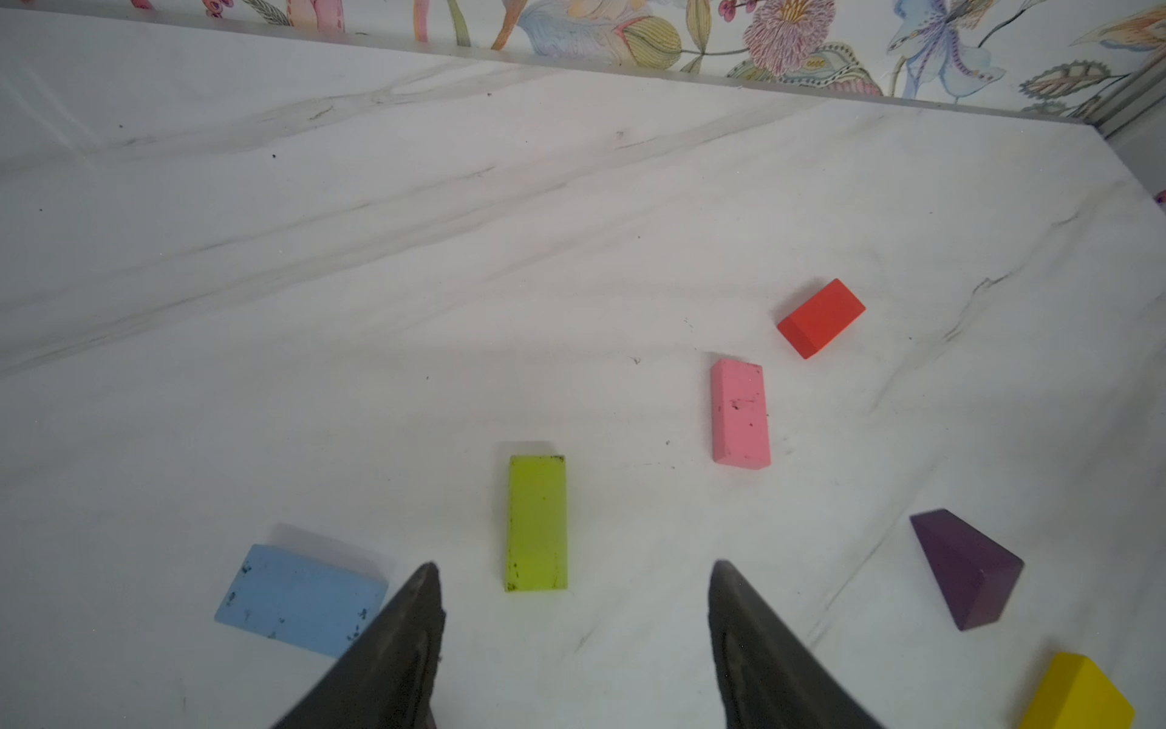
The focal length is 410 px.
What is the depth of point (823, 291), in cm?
29.7
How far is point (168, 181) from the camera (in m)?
0.269
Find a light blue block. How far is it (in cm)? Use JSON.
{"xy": [297, 601], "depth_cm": 17.8}
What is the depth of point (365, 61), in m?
0.345
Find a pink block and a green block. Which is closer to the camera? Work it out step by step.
Pink block: pixel (738, 386), depth ≈ 25.4 cm
Green block: pixel (536, 540), depth ≈ 20.3 cm
Depths: 20.3 < 25.4
Answer: green block
